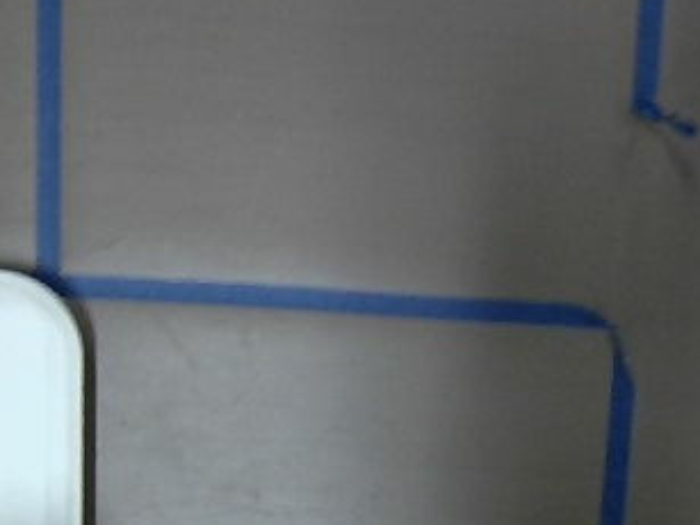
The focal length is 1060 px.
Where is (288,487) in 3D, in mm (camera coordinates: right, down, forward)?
(-26, 96, 445)

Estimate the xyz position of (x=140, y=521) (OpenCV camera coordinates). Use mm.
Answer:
(-90, 111, 450)

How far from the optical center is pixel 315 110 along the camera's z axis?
1.433 feet

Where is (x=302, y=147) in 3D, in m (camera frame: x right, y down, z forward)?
(-0.019, -0.047, 0.438)

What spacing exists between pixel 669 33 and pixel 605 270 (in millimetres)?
97

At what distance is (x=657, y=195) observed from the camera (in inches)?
16.93

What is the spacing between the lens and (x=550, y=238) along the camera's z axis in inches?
17.07

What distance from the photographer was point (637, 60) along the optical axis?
1.405ft

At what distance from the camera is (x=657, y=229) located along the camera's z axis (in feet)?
1.413

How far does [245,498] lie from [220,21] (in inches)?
7.76

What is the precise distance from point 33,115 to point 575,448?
0.862 feet

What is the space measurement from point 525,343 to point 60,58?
22.2 cm

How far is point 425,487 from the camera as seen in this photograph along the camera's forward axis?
44.1cm

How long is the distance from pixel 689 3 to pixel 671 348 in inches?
5.42

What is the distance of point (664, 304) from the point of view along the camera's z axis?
0.432 metres

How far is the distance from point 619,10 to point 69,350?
0.262m

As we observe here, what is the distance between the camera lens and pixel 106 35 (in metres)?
0.440

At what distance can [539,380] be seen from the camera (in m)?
0.437
